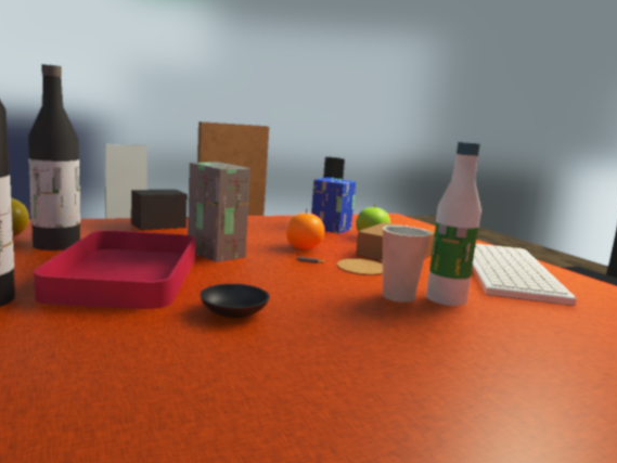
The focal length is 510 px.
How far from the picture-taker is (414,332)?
631 millimetres

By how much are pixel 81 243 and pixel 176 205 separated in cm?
29.1

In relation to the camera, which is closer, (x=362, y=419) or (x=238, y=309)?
(x=362, y=419)

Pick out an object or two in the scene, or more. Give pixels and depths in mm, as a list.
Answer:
- bottle [455,232]: 715 mm
- box [334,204]: 1129 mm
- coaster [360,267]: 878 mm

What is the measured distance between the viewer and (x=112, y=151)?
2.58 metres

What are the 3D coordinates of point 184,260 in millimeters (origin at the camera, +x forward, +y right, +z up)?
(744, -183, -43)

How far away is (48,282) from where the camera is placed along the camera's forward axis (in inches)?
24.16

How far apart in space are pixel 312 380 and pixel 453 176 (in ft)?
1.24

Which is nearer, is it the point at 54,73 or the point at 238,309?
the point at 238,309

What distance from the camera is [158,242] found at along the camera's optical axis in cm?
86.9

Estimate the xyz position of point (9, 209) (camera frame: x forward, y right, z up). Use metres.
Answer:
(0.599, -0.360, 0.026)

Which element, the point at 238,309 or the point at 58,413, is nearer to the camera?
the point at 58,413

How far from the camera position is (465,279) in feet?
2.41

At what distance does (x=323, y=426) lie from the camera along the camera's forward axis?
42.1 centimetres

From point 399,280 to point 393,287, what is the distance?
1.6 cm

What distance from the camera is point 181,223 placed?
3.507 feet

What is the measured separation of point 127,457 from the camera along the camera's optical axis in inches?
14.31

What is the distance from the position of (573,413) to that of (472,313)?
0.792ft
